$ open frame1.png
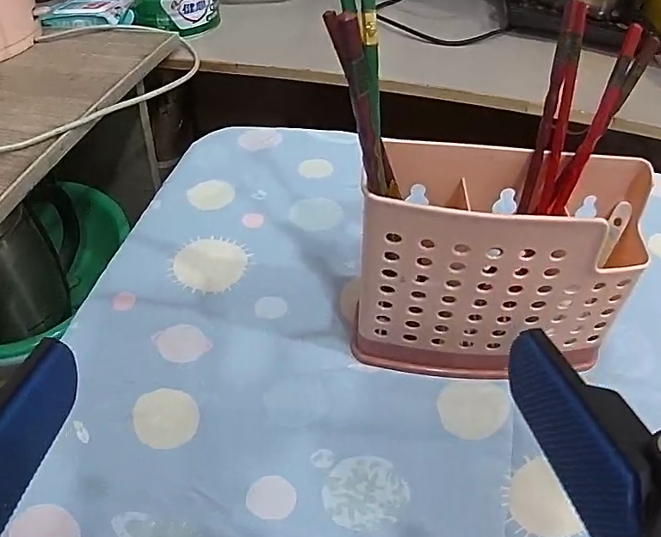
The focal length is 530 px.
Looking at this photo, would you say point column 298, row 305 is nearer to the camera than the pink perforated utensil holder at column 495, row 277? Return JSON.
{"result": false}
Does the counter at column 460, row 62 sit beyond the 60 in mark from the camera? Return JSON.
{"result": false}
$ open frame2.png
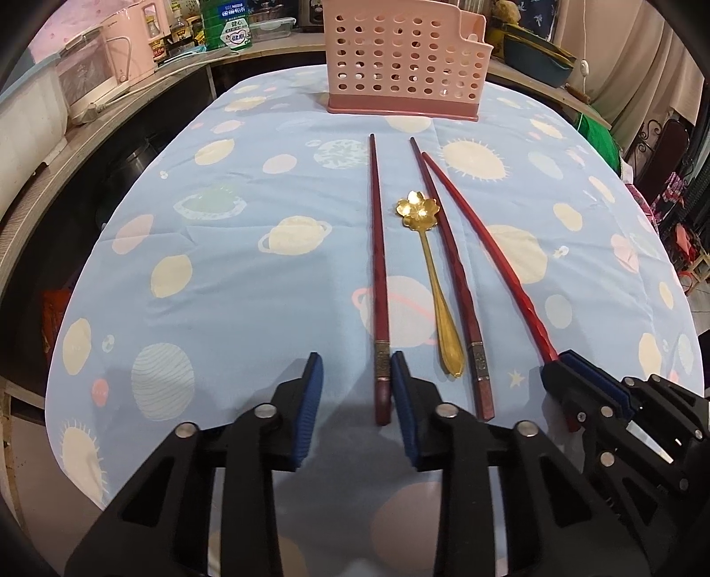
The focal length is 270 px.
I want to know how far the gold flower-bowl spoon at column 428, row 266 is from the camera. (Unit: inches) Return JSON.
{"result_in": 6.2}
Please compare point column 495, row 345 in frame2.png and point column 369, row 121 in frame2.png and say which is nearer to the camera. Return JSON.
{"result": "point column 495, row 345 in frame2.png"}
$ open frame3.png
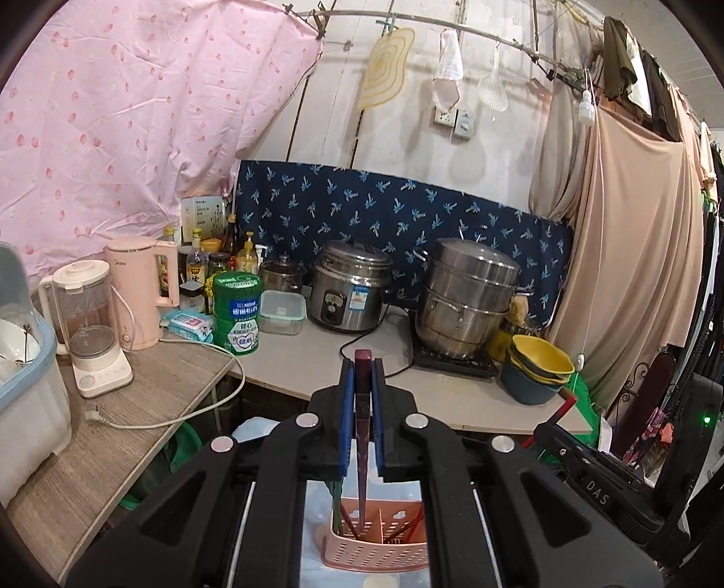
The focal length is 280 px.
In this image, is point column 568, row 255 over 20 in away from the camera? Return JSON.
{"result": true}
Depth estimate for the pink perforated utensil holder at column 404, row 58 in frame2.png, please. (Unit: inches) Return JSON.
{"result_in": 8.0}
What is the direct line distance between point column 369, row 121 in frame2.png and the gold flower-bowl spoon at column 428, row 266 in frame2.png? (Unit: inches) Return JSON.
{"result_in": 7.4}
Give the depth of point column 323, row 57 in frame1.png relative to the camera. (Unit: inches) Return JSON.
{"result_in": 24.7}
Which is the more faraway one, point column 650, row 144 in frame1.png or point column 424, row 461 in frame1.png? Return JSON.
{"result": "point column 650, row 144 in frame1.png"}
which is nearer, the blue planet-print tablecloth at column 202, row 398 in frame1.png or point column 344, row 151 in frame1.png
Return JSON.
{"result": "blue planet-print tablecloth at column 202, row 398 in frame1.png"}
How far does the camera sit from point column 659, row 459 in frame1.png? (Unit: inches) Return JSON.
{"result_in": 2.7}
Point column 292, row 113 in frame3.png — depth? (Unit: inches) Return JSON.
{"result_in": 40.2}
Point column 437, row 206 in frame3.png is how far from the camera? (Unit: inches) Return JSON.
{"result_in": 39.1}
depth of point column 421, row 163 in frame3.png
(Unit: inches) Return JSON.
{"result_in": 41.5}
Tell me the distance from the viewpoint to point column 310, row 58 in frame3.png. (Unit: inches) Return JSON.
{"result_in": 34.8}
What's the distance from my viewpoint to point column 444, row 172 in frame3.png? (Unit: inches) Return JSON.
{"result_in": 41.6}
